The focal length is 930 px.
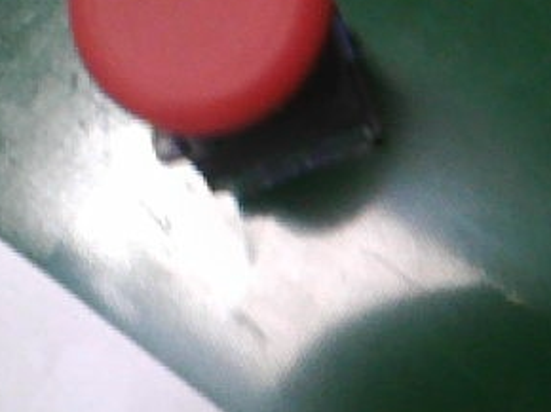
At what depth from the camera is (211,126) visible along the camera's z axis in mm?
118

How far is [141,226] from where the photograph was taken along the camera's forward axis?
0.660 ft

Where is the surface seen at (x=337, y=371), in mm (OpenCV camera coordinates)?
(12, 33, 190)

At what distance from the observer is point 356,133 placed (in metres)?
0.162

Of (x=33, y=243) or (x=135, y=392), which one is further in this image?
(x=135, y=392)

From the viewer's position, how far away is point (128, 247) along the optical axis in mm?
201

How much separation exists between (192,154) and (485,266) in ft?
0.226

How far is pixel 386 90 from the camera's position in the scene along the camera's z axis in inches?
7.67

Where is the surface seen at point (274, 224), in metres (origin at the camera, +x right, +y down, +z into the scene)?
(0.000, 0.004, 0.196)

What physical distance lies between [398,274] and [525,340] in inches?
1.09

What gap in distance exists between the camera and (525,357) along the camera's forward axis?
0.184 m

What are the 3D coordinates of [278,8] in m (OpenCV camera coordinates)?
(0.000, -0.024, 0.114)

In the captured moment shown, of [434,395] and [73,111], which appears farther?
[73,111]

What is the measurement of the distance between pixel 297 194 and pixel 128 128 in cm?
4.1

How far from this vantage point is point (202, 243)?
0.198 meters

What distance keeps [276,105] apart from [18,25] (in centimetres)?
11.4

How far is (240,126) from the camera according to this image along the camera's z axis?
0.392 feet

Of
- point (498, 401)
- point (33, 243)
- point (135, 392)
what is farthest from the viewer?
point (135, 392)

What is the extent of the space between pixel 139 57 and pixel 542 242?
101 mm

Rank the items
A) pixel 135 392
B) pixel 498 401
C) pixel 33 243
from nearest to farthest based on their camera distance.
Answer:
pixel 498 401 → pixel 33 243 → pixel 135 392

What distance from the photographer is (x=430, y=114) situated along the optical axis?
19.3 centimetres

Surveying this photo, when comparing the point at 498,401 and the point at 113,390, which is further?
the point at 113,390

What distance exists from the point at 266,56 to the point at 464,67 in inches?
3.48
